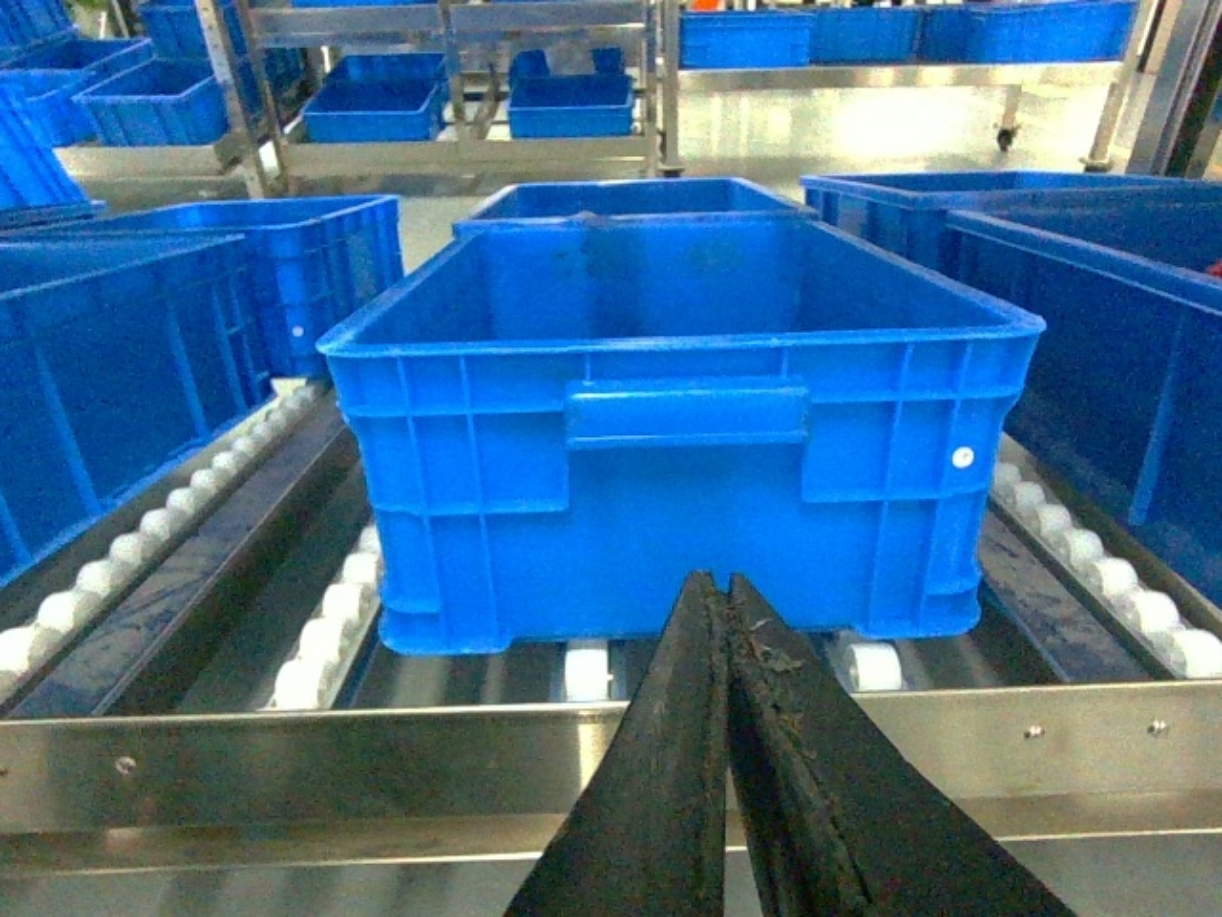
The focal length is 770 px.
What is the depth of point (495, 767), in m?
0.350
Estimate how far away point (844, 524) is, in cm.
37.8
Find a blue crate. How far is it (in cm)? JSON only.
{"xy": [596, 409], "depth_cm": 32.9}
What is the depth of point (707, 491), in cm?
36.5
